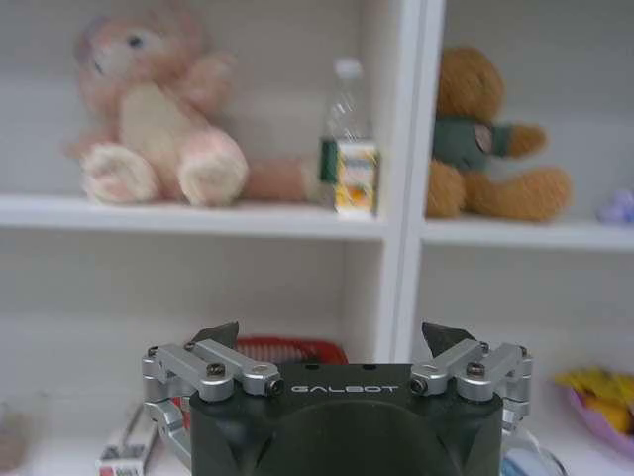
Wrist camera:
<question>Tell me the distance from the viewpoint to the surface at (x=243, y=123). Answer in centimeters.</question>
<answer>I'd say 58.9 cm.</answer>
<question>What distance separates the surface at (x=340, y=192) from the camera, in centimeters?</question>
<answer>The depth is 43.0 cm.</answer>
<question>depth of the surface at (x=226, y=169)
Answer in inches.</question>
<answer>That's 15.8 in.</answer>
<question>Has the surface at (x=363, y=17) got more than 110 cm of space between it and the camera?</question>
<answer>no</answer>
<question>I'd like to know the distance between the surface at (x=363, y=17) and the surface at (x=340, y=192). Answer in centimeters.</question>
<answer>approx 28.7 cm</answer>
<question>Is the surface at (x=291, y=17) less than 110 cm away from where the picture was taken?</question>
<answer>yes</answer>
